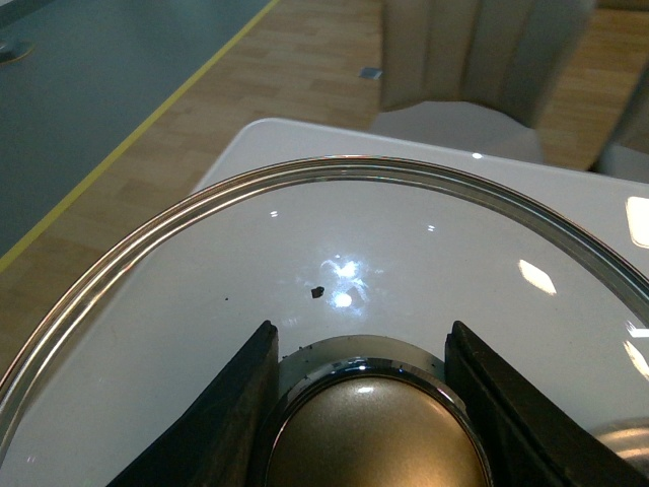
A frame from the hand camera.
- Euclidean the surface at (104, 348)–the surface at (131, 312) (metres): 0.015
- farthest of the surface at (471, 66) and the surface at (274, 342): surface at (471, 66)
- est. distance the surface at (274, 342) to the surface at (285, 370) (metres): 0.006
- the surface at (285, 370) depth value (metres): 0.086
- the surface at (378, 262) depth (metres): 0.169
